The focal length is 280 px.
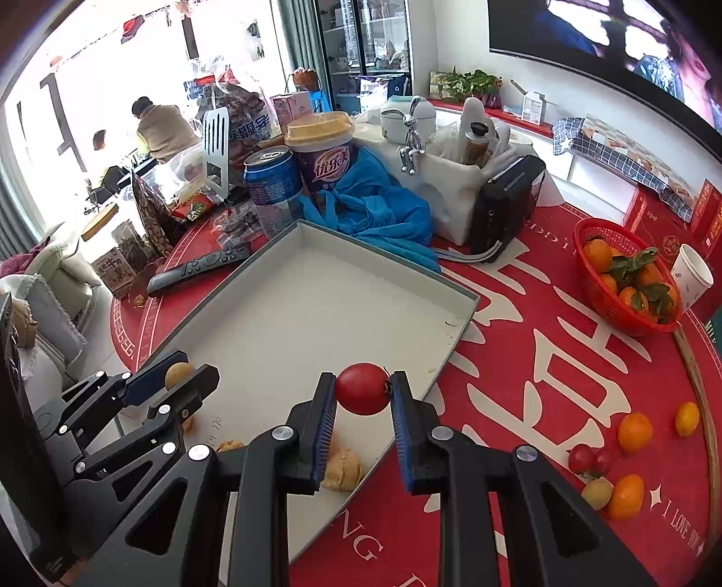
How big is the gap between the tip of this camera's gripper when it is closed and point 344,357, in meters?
0.095

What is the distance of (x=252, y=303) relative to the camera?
26.9 cm

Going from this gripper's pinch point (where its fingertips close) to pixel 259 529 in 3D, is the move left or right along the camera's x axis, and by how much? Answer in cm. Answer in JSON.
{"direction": "left", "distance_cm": 2.3}

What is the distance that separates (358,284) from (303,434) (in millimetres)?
200

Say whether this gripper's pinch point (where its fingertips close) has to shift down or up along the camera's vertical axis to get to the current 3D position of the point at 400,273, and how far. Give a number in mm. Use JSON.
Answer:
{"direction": "up", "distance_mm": 69}

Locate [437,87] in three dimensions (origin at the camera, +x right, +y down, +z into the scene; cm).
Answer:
(49.2, -149.0, 138.6)

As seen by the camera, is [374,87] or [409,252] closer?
[409,252]

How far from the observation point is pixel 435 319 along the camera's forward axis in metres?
0.236

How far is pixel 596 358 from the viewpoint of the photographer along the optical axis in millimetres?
191

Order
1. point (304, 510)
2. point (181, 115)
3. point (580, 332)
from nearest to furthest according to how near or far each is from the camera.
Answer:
point (304, 510), point (580, 332), point (181, 115)

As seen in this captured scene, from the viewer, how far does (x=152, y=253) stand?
17.88 inches

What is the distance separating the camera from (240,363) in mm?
226

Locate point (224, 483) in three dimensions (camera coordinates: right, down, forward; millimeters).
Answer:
(-40, 50, 61)

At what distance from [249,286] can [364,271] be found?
0.120 metres

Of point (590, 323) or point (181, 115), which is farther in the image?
point (181, 115)

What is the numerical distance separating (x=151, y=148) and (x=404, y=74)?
5.843ft

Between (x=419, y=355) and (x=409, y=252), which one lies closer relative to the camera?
(x=419, y=355)

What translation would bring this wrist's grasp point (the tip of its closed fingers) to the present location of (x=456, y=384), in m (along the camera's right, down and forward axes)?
(0.071, 0.021, 0.072)

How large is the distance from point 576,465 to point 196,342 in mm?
346

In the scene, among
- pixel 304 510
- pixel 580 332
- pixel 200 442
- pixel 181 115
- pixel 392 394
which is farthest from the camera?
pixel 181 115

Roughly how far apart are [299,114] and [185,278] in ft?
0.819

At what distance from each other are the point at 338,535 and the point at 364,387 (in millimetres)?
127

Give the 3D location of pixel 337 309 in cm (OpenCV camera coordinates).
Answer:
(-2.4, 0.0, 25.3)

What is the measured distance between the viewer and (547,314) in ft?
0.753

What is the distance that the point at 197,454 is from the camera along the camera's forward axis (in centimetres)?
6.1

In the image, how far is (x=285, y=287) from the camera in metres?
0.276

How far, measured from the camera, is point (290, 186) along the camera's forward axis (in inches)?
10.82
